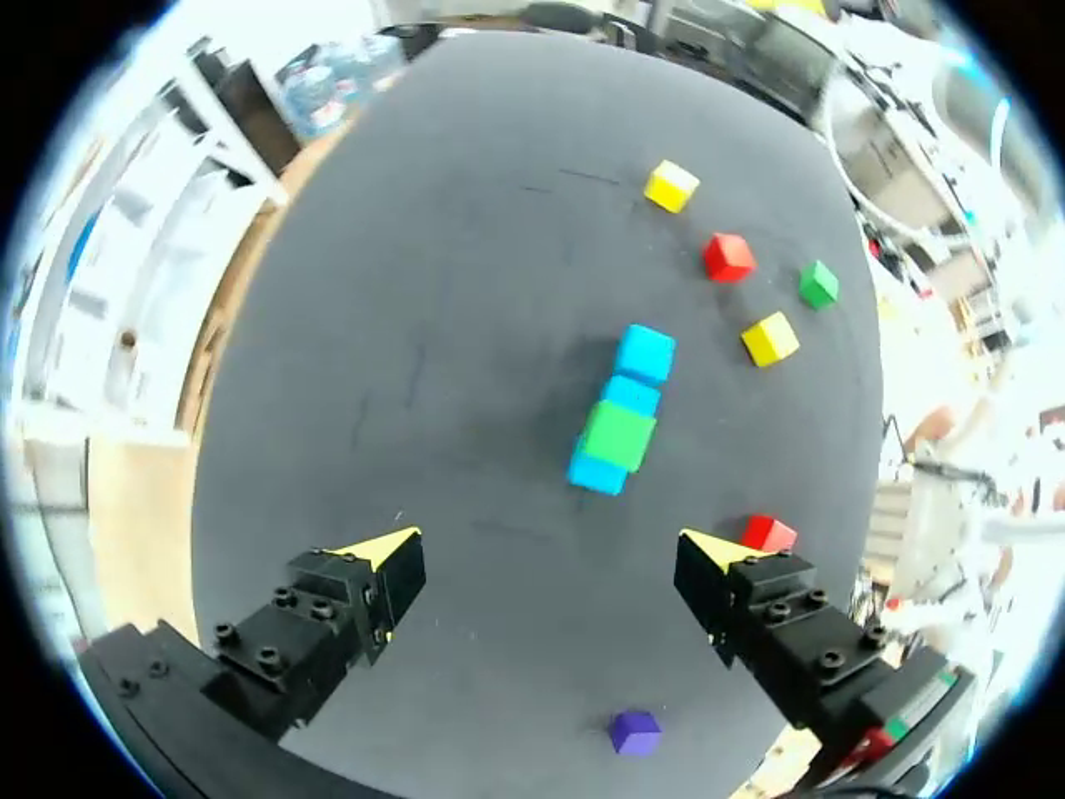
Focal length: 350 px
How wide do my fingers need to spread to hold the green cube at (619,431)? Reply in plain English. Approximately 1.3 inches.
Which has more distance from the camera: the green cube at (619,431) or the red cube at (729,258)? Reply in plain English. The red cube is the more distant one.
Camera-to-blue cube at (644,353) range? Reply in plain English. I'd estimate 8.5 inches.
